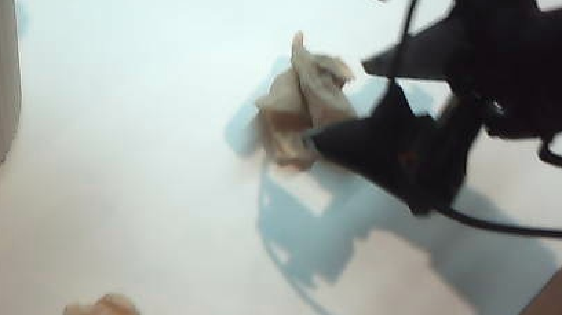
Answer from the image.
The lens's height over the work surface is 34.9 cm.
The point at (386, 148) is 9.0 cm above the work surface.
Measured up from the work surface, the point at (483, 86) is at 13.0 cm.
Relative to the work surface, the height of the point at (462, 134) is 12.8 cm.
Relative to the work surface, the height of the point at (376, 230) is 0.0 cm.
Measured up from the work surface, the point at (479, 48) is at 14.1 cm.
